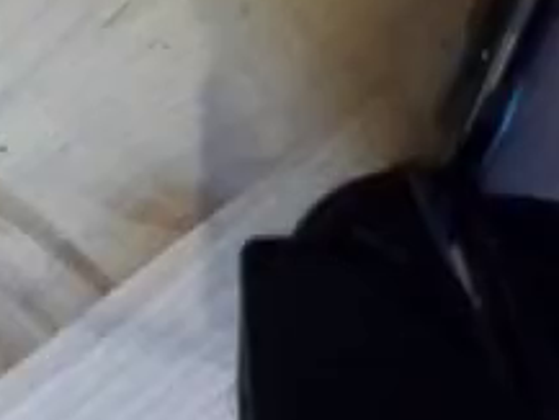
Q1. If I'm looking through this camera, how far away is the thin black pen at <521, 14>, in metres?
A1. I'd say 0.194 m.

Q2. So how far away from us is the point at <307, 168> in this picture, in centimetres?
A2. It's 21.0 cm away.

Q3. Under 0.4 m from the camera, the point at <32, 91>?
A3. Yes

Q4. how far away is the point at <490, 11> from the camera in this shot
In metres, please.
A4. 0.194 m or so.

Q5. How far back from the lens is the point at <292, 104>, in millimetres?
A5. I'd say 203 mm.

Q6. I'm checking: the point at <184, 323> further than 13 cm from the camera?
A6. Yes

